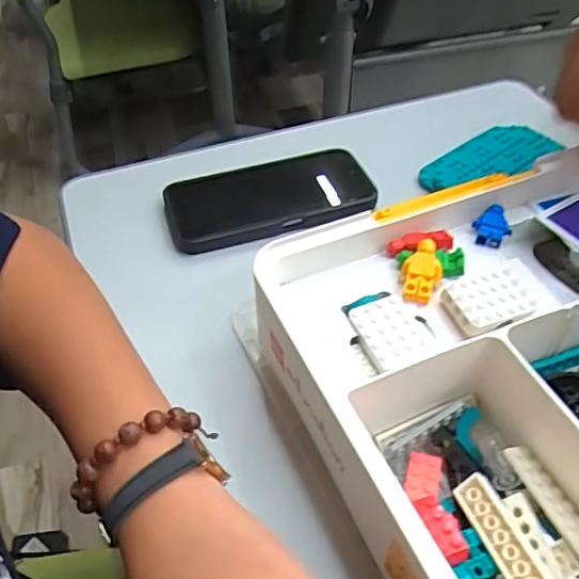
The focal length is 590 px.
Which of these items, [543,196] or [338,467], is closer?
[338,467]

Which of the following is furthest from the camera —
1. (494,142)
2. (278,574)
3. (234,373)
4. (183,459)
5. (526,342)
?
(494,142)

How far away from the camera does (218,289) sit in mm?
449

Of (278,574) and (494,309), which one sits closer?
(278,574)

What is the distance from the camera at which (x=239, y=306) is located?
430 millimetres

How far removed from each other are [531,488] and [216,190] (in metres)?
0.33

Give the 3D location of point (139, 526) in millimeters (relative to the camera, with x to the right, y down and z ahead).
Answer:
(-65, 102, 255)

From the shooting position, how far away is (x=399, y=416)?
332 mm

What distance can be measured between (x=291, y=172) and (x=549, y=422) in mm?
298

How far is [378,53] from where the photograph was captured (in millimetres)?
1168

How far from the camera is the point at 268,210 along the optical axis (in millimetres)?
489

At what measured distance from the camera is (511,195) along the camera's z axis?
16.12 inches

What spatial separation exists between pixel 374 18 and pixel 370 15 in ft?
0.04

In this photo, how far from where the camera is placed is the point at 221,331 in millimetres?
421

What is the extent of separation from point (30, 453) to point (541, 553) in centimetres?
99.2

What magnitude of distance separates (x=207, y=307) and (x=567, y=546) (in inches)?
10.54

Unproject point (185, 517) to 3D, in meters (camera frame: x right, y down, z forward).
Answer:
(-0.045, 0.097, 0.253)

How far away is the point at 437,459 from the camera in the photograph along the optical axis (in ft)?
1.07

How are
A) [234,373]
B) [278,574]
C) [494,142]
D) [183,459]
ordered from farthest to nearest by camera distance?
1. [494,142]
2. [234,373]
3. [183,459]
4. [278,574]

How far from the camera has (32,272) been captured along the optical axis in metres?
0.33

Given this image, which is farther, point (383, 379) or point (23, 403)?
point (23, 403)

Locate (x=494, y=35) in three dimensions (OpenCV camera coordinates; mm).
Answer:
(463, -576, 1351)

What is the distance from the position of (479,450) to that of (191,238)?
0.26 m
